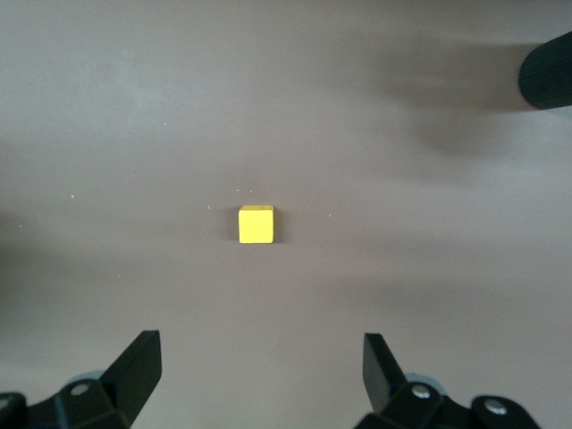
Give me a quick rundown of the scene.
A small yellow block sits near the middle of a plain grey surface, with a few tiny light specks around it. Two black gripper fingers reach in from the bottom corners. A dark, rounded, ribbed-looking object is partly cut off at the upper right.
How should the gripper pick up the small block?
Center it, then pinch opposite sides gently.
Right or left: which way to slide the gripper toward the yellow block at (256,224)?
Left.
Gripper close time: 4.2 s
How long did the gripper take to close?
4.2 s
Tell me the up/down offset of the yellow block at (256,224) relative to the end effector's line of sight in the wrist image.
Up 0.7 cm.
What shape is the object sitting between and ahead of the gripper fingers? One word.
Cube
